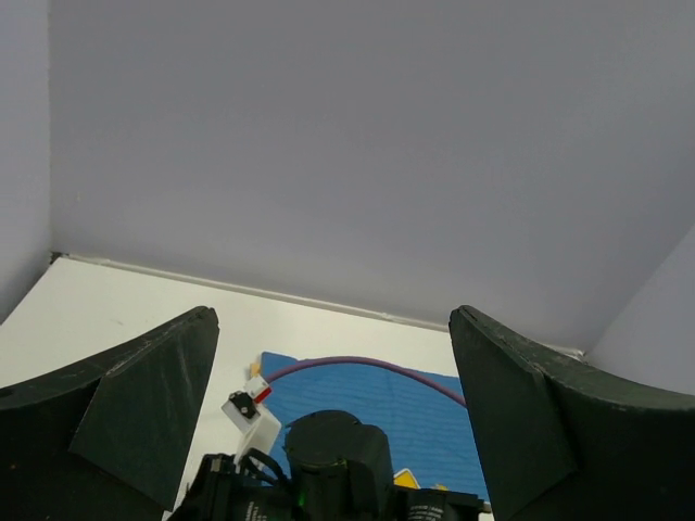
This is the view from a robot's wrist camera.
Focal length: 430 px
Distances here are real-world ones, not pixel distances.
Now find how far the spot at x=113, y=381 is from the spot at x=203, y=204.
669mm.

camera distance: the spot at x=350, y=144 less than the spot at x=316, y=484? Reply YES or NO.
NO.

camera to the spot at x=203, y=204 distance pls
712mm.

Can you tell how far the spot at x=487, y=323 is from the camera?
120mm.

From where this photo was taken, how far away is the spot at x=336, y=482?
282mm.

